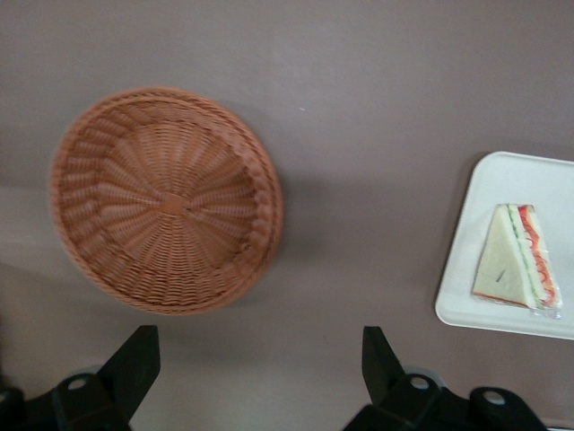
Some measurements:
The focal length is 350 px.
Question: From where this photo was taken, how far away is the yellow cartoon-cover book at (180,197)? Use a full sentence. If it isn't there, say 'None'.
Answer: None

Question: At which pixel can you see a sandwich, and how far away, in cm? If it isn't there, say 'None'.
Answer: (515,260), 44.8 cm

Question: So how far away from us is the cream tray in this picture? Use a full sentence. If it isn't there, say 'None'.
Answer: Seen from the camera, the cream tray lies at a depth of 47.7 cm.

Question: At which pixel can you see the reddish-brown wicker basket, and how far away, in cm? If it isn't there, say 'None'.
Answer: (166,198), 47.5 cm

